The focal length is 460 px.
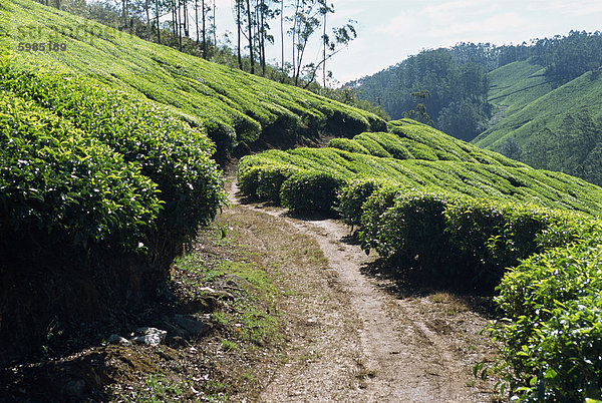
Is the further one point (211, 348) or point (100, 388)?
point (211, 348)

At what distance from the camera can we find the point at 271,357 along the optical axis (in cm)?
574

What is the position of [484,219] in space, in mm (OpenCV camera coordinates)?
(3190, 306, 7930)

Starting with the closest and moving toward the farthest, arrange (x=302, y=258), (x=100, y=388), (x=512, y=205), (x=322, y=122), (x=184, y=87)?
(x=100, y=388), (x=512, y=205), (x=302, y=258), (x=184, y=87), (x=322, y=122)

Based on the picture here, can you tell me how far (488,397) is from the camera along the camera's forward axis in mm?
4762

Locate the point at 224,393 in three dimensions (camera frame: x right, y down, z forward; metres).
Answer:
(-0.79, 1.97, 4.67)

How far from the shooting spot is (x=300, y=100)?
131ft

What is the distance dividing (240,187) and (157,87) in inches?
324

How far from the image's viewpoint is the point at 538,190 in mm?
31578

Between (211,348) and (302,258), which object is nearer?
(211,348)

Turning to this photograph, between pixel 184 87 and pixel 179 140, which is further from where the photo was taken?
pixel 184 87

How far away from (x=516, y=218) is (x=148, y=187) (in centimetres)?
568

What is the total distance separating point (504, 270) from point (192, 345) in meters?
5.16

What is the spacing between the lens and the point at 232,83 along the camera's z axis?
118 feet

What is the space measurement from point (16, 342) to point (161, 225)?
2.30 meters

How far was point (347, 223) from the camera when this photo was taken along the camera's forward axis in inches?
489

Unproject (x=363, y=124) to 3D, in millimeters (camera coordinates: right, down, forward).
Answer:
(5773, -7066, 41906)

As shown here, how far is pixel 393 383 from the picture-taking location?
5180 millimetres

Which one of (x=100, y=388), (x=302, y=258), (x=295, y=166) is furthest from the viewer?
(x=295, y=166)

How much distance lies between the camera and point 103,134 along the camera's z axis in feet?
20.7

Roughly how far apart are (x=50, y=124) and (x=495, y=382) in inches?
237

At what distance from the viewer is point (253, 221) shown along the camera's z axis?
13812mm

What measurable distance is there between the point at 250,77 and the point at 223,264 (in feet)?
123
